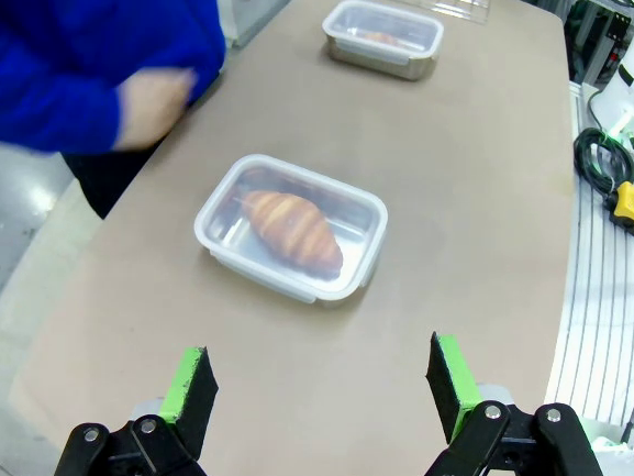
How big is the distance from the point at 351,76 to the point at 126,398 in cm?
56.8

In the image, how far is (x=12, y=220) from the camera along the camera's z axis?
155.2 centimetres

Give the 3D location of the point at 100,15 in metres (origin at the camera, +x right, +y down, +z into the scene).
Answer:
(-0.256, -0.263, 0.373)

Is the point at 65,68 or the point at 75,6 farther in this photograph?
the point at 65,68

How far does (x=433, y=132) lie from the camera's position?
0.56 meters

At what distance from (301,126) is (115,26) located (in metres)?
0.29

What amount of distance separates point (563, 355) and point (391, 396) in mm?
341

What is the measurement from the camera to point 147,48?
456 millimetres

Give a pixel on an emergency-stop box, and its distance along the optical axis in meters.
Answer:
(633, 207), 0.589 meters

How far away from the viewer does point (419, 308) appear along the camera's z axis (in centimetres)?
43.4

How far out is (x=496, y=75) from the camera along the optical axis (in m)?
0.63

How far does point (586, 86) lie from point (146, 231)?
1.05 metres

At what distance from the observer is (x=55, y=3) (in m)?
0.32

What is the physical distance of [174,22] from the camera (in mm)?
461

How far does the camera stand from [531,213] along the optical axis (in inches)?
19.36

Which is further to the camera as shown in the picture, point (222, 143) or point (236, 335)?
point (222, 143)

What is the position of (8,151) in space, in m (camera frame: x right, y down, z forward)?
(-1.765, -0.494, 1.759)

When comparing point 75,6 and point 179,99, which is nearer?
point 75,6
